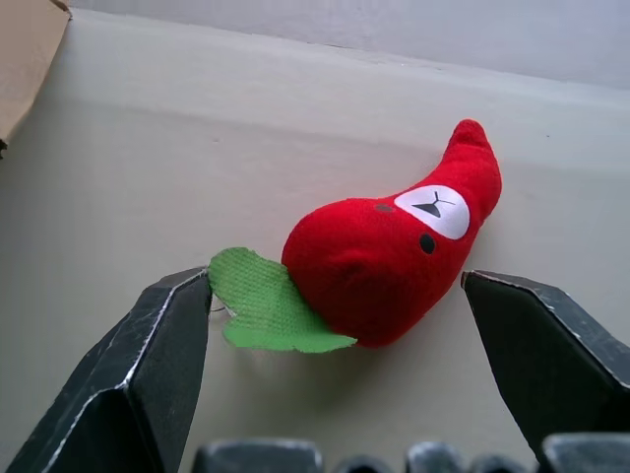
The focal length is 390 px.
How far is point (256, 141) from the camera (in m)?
0.160
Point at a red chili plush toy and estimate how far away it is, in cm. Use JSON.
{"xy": [368, 263], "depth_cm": 10.3}
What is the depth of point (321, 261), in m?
0.104
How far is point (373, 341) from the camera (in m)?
0.114
